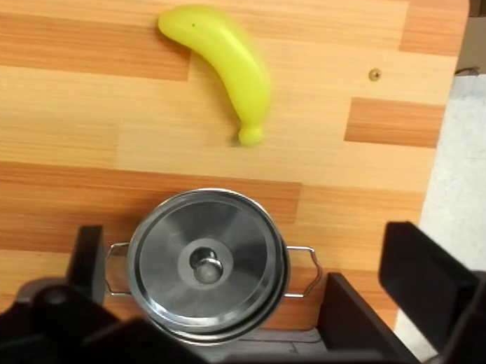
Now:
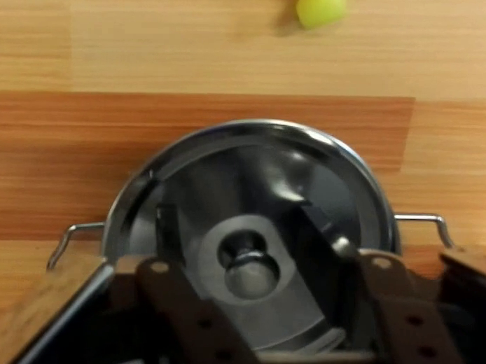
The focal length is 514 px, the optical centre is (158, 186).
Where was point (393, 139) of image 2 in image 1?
[290, 205]
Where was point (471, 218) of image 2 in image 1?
[333, 252]
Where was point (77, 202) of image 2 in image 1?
[109, 232]
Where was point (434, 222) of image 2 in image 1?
[309, 251]
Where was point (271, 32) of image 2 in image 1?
[225, 144]
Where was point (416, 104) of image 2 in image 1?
[303, 186]
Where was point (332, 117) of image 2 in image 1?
[256, 191]
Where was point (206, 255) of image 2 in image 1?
[183, 260]
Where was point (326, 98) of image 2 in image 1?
[254, 180]
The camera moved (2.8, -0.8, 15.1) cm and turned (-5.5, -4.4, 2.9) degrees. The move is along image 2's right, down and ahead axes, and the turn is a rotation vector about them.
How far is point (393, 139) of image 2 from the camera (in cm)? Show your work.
Match in image 1: (290, 205)
Lens distortion: small
Corrected for the turn = (290, 205) rotated by (5.5, 4.4, -2.9) degrees = (333, 148)
Disparity in x = 333 - 393 = -60 px
Pixels from centre = 333 - 158 = 175 px
Depth = (focal length · move right - pixels from centre · move ahead) / disparity = (514 · 2.8 - 175 · 15.1) / (-60) = (1439.2 - 2642.5) / (-60) = -1203.3 / (-60) = 20.1 cm
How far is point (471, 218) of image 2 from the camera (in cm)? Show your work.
Match in image 1: (333, 252)
Lens distortion: small
Corrected for the turn = (333, 252) rotated by (5.5, 4.4, -2.9) degrees = (379, 193)
Disparity in x = 379 - 471 = -92 px
Pixels from centre = 379 - 158 = 221 px
Depth = (focal length · move right - pixels from centre · move ahead) / disparity = (514 · 2.8 - 221 · 15.1) / (-92) = (1439.2 - 3337.1) / (-92) = -1897.9 / (-92) = 20.6 cm
